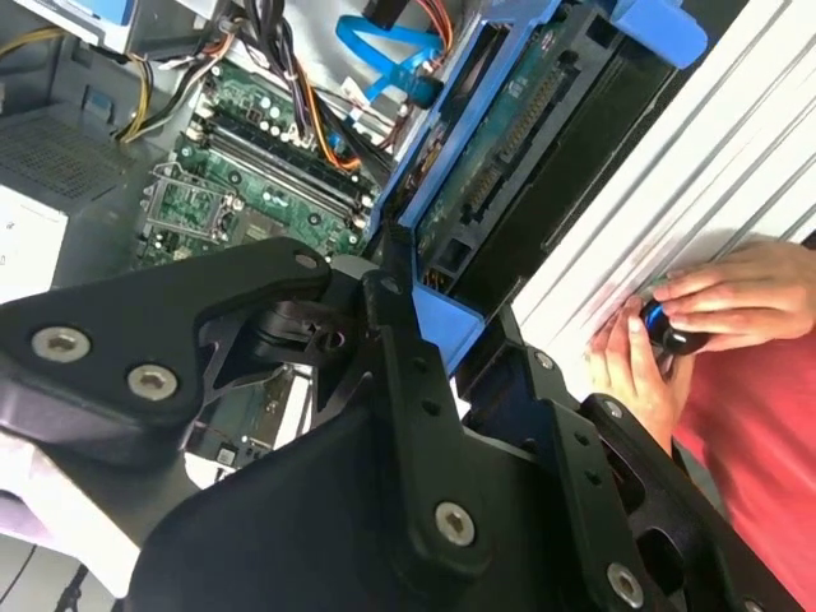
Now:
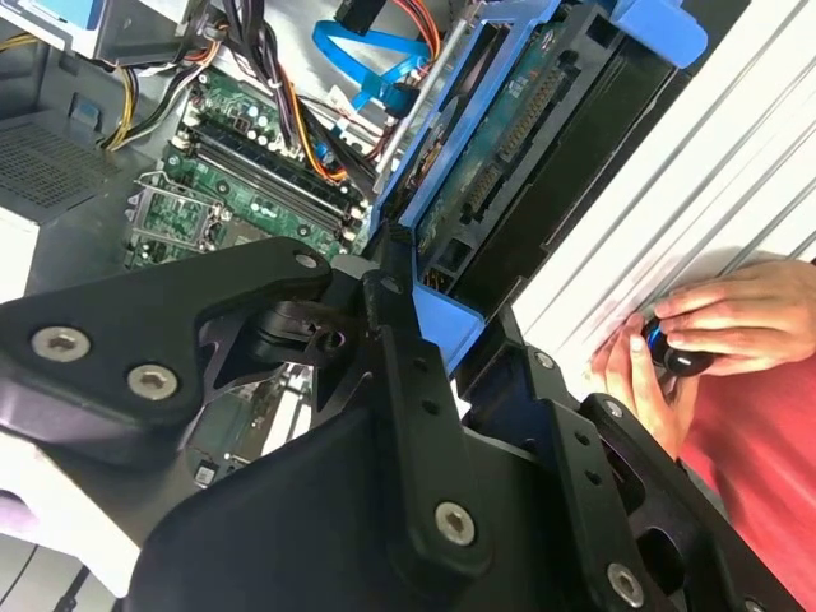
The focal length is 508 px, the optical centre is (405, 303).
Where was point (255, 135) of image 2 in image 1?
[268, 126]
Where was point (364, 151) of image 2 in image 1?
[374, 141]
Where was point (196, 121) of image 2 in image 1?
[210, 113]
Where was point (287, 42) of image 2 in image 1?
[300, 35]
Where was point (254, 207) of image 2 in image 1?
[266, 196]
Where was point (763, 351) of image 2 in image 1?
[760, 330]
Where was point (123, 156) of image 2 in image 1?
[136, 147]
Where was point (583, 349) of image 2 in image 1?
[583, 332]
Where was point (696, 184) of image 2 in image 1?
[692, 170]
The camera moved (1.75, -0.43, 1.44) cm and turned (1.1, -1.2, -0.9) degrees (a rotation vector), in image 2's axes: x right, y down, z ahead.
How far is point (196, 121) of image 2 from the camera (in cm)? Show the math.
Same point in image 1: (210, 113)
Lens distortion: small
Without the rotation = (210, 113) rotated by (-1.1, 1.2, 0.9) degrees = (226, 123)
Parallax in x = 226 - 196 = 30 px
Pixels from centre = 226 - 405 = -179 px
Depth = (focal length * move right - pixels from centre * move ahead) / parallax = (508 * 1.75 - (-179) * 1.44) / 30 = (889 - (-257.76)) / 30 = 1146.76 / 30 = 38.2 cm
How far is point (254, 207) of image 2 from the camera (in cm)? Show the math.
Same point in image 1: (266, 196)
Lens distortion: small
Without the rotation = (266, 196) rotated by (-1.1, 1.2, 0.9) degrees = (279, 205)
Parallax in x = 279 - 254 = 25 px
Pixels from centre = 279 - 405 = -126 px
Depth = (focal length * move right - pixels from centre * move ahead) / parallax = (508 * 1.75 - (-126) * 1.44) / 25 = (889 - (-181.44)) / 25 = 1070.44 / 25 = 42.8 cm
